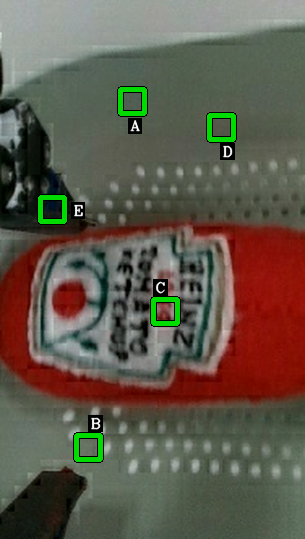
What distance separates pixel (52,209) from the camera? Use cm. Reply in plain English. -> Pixel (52,209) sits about 12.7cm away.
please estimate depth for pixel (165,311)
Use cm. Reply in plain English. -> It's 15.2cm away.
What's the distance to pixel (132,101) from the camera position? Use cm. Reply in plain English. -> Estimated at 18.5cm.
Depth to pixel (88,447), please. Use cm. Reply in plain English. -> The camera is 18.4cm from pixel (88,447).
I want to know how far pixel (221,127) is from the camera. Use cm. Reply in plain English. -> Roughly 18.3cm.
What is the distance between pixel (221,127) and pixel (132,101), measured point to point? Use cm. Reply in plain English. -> approx 3.5cm
